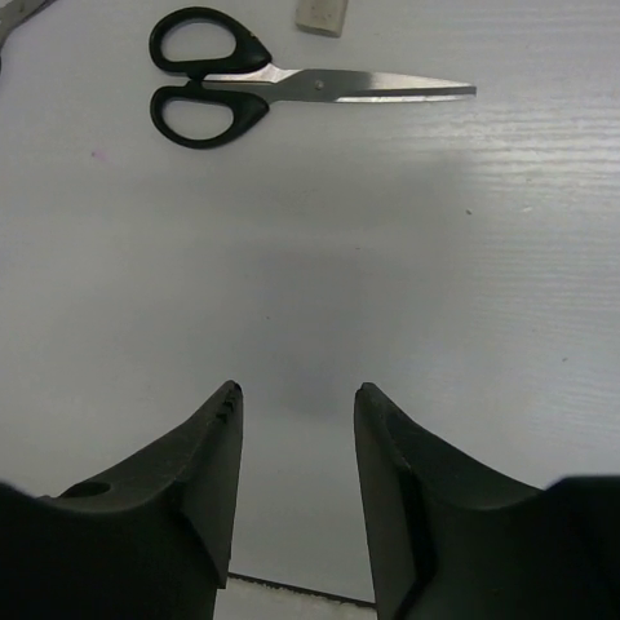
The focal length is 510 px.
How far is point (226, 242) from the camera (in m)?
0.27
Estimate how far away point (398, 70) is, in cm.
23.0
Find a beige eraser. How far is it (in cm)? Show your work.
Location: (328, 22)
Edge pixels: (296, 18), (344, 18)
Size in the image = 344 - 296 = 48 px
Physical size ≈ 2.2 cm
Depth = focal length × physical size / size in the image = 510 × 2.2 / 48 = 23.4 cm
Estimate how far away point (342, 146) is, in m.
0.24
